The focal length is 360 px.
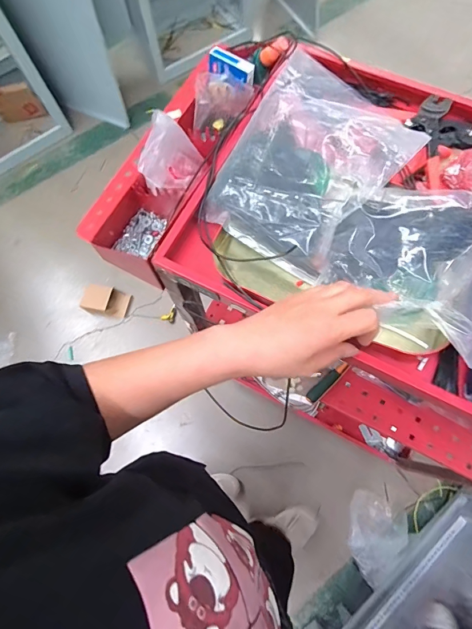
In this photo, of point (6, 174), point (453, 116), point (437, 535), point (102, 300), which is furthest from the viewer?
point (6, 174)

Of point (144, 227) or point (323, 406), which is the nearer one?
point (144, 227)

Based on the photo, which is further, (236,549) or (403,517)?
(403,517)

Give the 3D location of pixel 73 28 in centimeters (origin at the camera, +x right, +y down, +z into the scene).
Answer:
(-68.1, -120.1, 151.7)

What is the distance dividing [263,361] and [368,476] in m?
1.06

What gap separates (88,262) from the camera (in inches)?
58.05

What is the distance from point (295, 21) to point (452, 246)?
2.01 meters

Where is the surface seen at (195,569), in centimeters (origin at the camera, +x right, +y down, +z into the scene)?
(-2.3, 14.7, 20.9)

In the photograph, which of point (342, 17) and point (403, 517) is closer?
point (403, 517)

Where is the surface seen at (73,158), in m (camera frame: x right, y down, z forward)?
(-0.753, -0.724, 1.678)

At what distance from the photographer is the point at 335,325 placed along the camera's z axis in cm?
33.2

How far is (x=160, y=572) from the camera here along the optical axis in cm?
19.4

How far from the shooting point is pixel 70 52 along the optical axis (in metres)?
1.58

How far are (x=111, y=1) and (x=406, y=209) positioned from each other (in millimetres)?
1739

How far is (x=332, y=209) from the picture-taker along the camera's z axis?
428 millimetres

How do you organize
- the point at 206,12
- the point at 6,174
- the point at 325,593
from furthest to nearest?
the point at 206,12 → the point at 6,174 → the point at 325,593

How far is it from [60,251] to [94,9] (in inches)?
38.85

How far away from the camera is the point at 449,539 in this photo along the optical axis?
3.015 ft

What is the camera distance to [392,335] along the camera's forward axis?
1.520 feet

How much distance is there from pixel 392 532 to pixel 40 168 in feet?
6.62

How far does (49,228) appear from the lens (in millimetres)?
1494

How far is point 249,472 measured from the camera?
1243mm

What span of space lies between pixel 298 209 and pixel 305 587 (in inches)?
48.11
